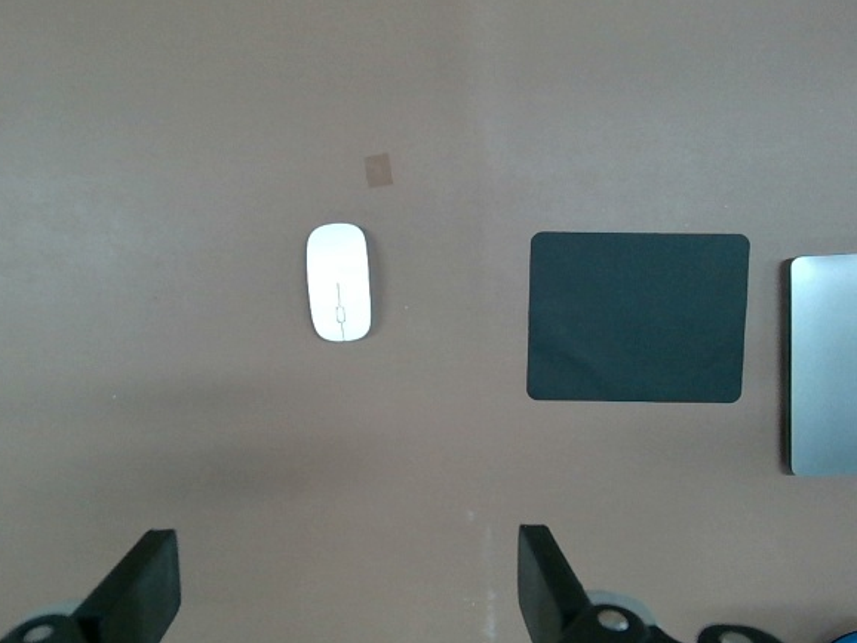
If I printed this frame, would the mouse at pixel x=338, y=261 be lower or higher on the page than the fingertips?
higher

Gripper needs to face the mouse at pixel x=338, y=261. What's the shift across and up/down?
0.036 meters left, 0.084 meters up

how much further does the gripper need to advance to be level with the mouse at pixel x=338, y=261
approx. 0.385 meters

